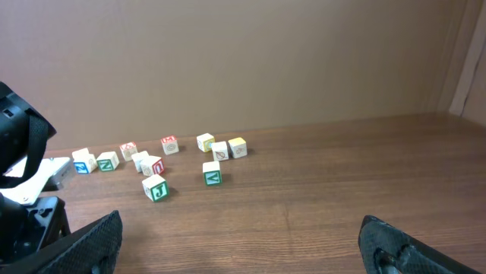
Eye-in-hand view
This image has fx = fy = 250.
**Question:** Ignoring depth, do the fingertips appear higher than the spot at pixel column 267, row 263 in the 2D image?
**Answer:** Yes.

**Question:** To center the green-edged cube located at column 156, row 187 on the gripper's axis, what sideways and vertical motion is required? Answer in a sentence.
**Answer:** The alignment correction needed for the green-edged cube located at column 156, row 187 in the tool frame is 142 millimetres left and 175 millimetres down.

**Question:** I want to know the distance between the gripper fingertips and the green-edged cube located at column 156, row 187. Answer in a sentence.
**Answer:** The fingertips are 346 millimetres from the green-edged cube located at column 156, row 187.

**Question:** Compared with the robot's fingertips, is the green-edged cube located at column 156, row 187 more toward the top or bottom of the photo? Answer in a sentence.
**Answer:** The green-edged cube located at column 156, row 187 is nearer the top of the photo than the robot's fingertips.

